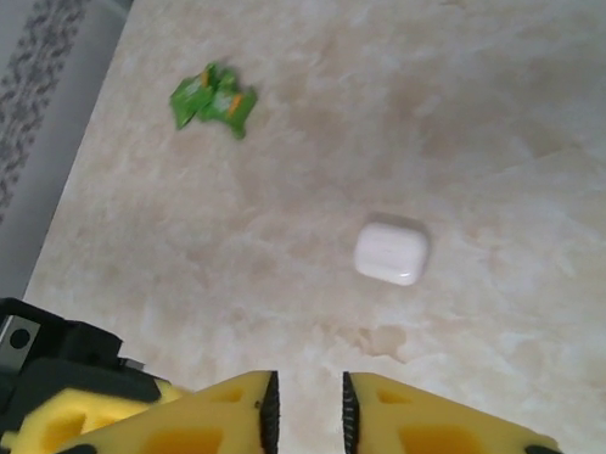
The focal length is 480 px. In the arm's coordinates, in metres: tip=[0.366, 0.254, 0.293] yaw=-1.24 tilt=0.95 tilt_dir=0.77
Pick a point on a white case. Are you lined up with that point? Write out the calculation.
White case: pixel (392, 251)
Spot straight below the gripper: (523, 397)
Offset right in the picture ~ -0.077 m
Offset up in the picture ~ 0.109 m
Picture right, in the arm's axes = (cos(yaw), sin(yaw)) = (cos(-1.24), sin(-1.24)) = (0.325, -0.946)
Picture up, in the arm's axes = (-sin(yaw), cos(yaw)) = (0.946, 0.325)
Move = offset right * picture right + offset up * picture up = -0.077 * (0.325, -0.946) + 0.109 * (0.946, 0.325) = (0.078, 0.108) m
Goal = tip + move = (0.366, 0.254) + (0.078, 0.108) = (0.444, 0.362) m
Distance to move = sqrt(0.078**2 + 0.108**2) = 0.133 m
Lined up (within 0.02 m)? 0.133 >= 0.02, so no
